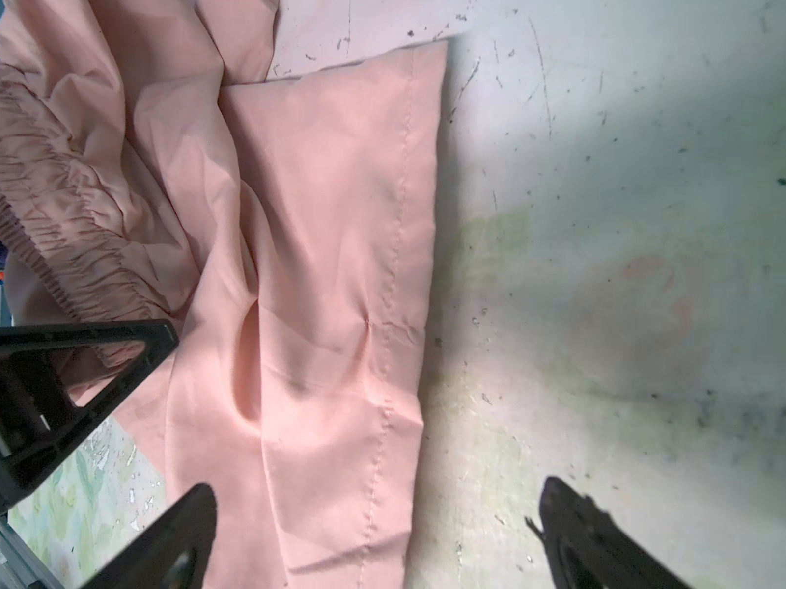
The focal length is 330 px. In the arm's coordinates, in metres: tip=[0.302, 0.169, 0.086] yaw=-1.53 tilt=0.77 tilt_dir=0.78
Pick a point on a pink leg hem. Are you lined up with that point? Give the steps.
Pink leg hem: pixel (407, 230)
Where the gripper would land if lowered vertically: (452, 428)
Offset right in the picture ≈ -0.015 m
Offset up in the picture ≈ 0.088 m
Picture right, in the arm's axes = (cos(yaw), sin(yaw)) = (cos(-1.53), sin(-1.53)) = (0.041, -0.999)
Picture up, in the arm's axes = (-sin(yaw), cos(yaw)) = (0.999, 0.041)
Move = offset right × picture right + offset up × picture up = -0.015 × (0.041, -0.999) + 0.088 × (0.999, 0.041) = (0.087, 0.019) m
Goal = tip + move = (0.302, 0.169) + (0.087, 0.019) = (0.389, 0.188) m
Distance to move = √(0.087² + 0.019²) = 0.089 m
Lined up (within 0.02 m)? 0.089 ≥ 0.02, so no
